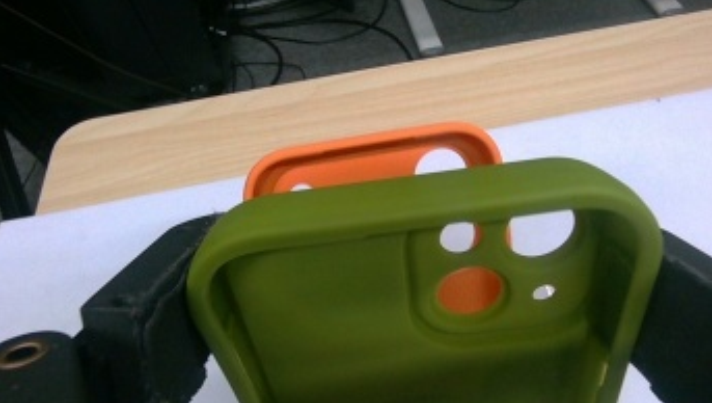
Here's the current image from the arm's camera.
1. How much more distant from the viewpoint is point (123, 254) than the green phone case @ (420, 374), in millimetres? Just the number.
162
2. How far does point (360, 339) lie from the point of view of this shot, in millimetres? Just the number.
84
3. Relative to the camera, is point (52, 269) nearer than point (412, 327)?
Nope.
